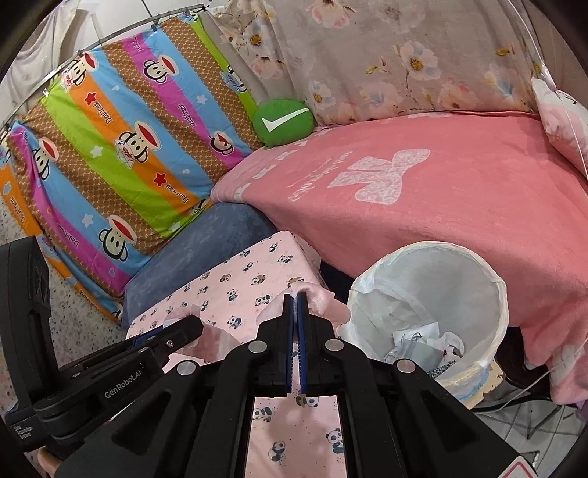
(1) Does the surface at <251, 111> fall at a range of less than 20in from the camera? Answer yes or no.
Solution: No
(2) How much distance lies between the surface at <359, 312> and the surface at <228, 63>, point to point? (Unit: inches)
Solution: ~55.8in
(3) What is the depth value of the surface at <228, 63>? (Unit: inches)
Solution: ~37.8in
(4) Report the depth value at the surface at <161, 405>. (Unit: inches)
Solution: ~1.9in
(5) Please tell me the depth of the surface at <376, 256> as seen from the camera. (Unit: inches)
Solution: ~19.0in
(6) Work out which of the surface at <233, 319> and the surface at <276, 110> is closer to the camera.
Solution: The surface at <233, 319>
